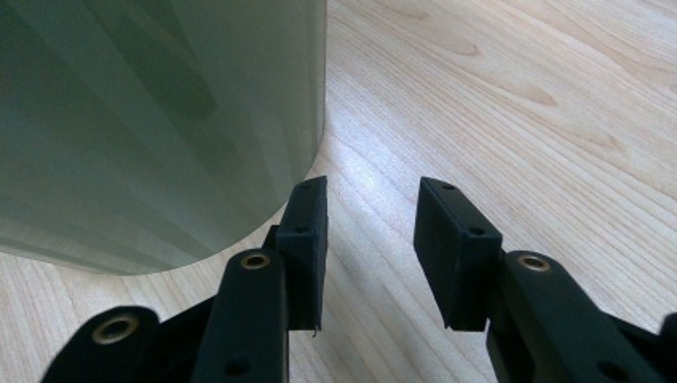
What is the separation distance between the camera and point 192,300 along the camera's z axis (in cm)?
13.8

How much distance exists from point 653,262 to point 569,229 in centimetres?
3.2

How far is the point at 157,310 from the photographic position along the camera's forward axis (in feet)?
0.447

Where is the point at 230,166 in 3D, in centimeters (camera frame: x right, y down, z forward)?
(-3.5, -0.8, 11.2)

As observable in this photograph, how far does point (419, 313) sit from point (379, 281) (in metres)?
0.019

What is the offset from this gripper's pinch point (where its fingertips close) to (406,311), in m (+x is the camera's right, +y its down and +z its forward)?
(0.017, 0.040, 0.020)

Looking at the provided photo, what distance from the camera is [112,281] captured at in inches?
5.62

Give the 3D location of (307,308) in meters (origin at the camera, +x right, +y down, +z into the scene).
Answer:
(-0.007, 0.026, 0.077)

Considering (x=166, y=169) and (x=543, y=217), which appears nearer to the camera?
(x=166, y=169)

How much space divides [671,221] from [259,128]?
0.565 ft

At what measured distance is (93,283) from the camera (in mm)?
143

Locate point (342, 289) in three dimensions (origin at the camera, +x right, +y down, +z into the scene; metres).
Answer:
(0.002, 0.039, 0.138)

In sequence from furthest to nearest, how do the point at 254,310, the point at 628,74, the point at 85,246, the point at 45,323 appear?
the point at 628,74 → the point at 45,323 → the point at 85,246 → the point at 254,310

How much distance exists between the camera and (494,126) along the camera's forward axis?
17.3 cm

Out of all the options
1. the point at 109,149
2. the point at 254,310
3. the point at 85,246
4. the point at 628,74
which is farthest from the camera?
the point at 628,74

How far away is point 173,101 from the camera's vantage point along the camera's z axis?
8.0cm

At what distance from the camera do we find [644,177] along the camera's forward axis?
155mm

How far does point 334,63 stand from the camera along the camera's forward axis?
0.199 metres

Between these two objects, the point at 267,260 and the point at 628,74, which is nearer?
the point at 267,260

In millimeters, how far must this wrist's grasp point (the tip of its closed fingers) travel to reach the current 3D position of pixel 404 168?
58

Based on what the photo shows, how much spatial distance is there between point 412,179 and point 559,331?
112mm

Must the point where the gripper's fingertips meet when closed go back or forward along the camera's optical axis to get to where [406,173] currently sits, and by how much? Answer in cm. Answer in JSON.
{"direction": "forward", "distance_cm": 5.0}

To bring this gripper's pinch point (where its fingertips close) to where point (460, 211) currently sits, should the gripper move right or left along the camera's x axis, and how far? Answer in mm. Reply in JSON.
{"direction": "right", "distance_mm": 20}

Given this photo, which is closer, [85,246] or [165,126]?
[165,126]

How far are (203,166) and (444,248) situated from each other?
0.071 metres

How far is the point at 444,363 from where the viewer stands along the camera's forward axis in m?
0.124

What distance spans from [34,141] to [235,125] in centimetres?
4.6
